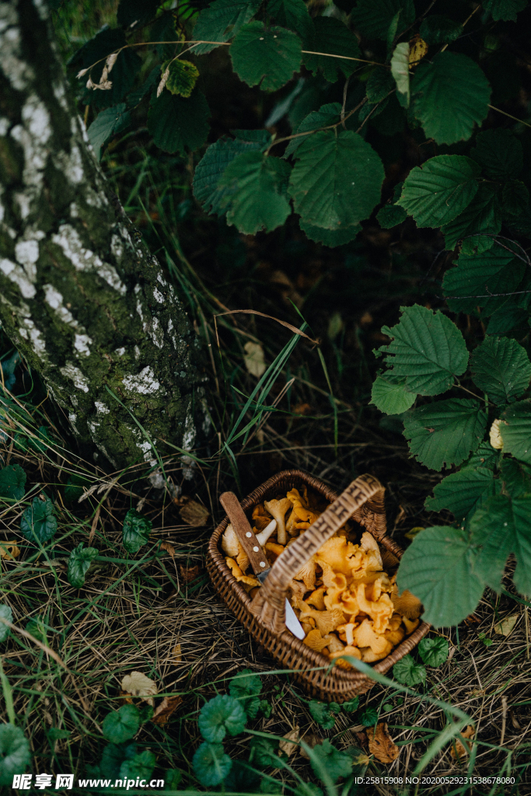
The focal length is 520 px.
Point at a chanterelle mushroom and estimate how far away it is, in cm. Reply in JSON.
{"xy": [278, 516], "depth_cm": 69.7}
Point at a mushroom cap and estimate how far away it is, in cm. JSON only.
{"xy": [338, 555], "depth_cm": 65.8}
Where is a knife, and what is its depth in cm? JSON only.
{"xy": [255, 553], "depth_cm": 64.0}
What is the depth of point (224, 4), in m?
0.527
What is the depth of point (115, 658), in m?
0.647
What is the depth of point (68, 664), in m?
0.631
